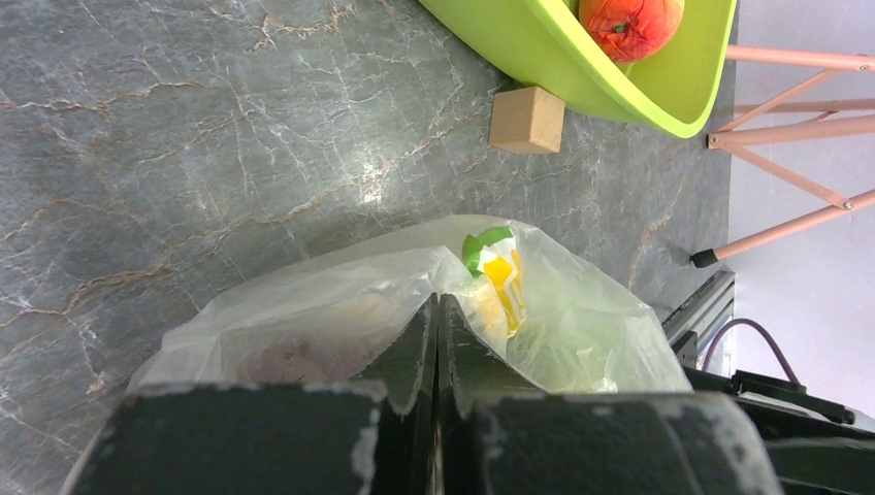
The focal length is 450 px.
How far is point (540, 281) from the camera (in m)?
0.179
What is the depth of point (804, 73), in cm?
55.6
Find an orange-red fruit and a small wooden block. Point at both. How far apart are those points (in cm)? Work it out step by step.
Orange-red fruit: at (629, 21), depth: about 27.4 cm
Small wooden block: at (528, 119), depth: about 24.0 cm
Difference across the image: about 10.0 cm
Depth difference = 27.4 - 24.0 = 3.4 cm
Distance = sqrt(difference across the image^2 + depth difference^2) = sqrt(10.0^2 + 3.4^2) = 10.6 cm
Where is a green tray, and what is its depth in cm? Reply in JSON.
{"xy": [537, 52], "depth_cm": 19.8}
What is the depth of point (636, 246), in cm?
42.3
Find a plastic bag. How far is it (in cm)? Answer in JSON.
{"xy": [341, 294], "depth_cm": 16.3}
